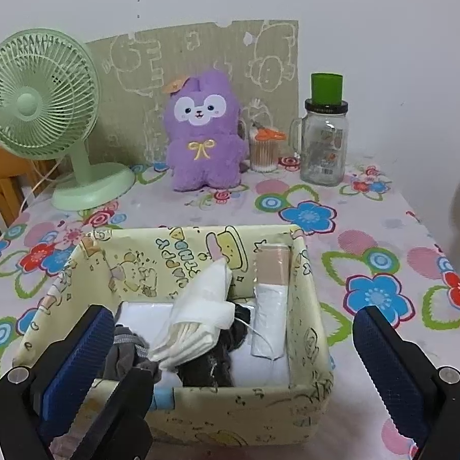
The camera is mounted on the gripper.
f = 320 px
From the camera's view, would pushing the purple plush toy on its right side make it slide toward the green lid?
No.

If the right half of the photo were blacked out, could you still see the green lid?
No.

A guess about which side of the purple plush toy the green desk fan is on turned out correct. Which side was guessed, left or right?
Left.

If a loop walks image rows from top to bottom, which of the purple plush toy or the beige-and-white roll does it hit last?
The beige-and-white roll.

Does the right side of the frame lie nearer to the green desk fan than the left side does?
No.

